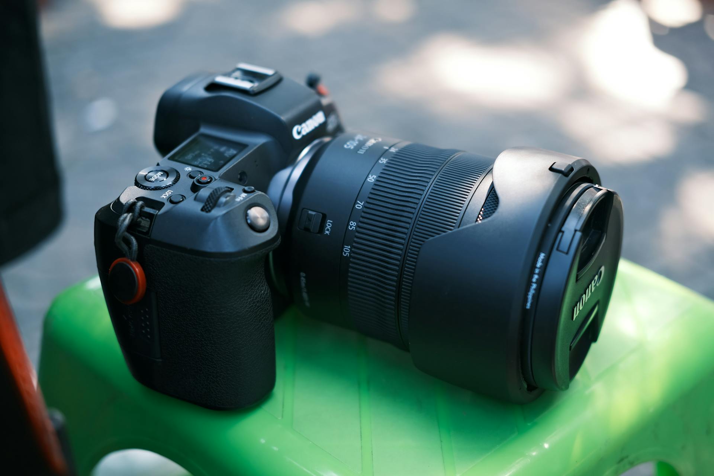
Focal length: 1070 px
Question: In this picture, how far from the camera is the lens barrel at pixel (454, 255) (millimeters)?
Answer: 420 millimeters

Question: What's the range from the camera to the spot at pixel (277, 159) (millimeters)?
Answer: 474 millimeters

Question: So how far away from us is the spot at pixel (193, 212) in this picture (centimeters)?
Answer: 41.6 centimeters

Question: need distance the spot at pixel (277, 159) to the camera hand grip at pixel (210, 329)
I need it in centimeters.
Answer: 8.9 centimeters

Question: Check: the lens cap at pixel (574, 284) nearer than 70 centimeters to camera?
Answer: yes

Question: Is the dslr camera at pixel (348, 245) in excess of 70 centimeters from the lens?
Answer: no

